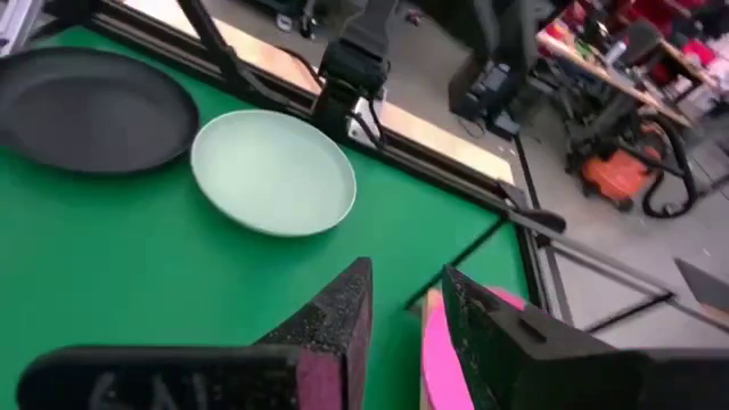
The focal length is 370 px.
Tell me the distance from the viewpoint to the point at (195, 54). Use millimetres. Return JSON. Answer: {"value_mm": 510}
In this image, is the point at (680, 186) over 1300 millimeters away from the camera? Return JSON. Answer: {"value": true}
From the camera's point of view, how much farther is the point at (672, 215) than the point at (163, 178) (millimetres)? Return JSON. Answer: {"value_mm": 2457}
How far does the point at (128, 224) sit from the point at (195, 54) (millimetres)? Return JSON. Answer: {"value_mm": 290}
